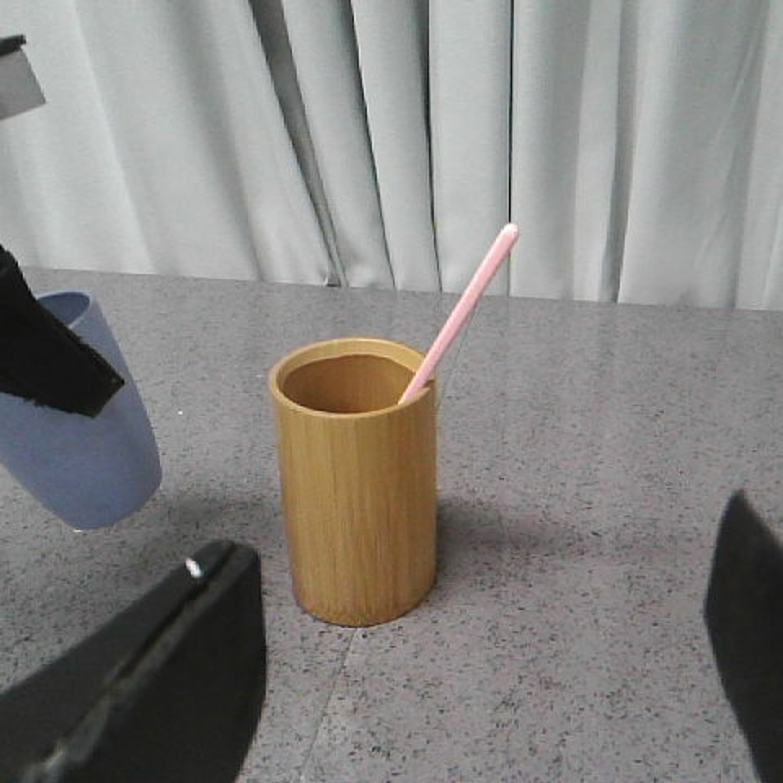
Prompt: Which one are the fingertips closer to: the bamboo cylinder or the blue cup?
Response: The bamboo cylinder sits closer.

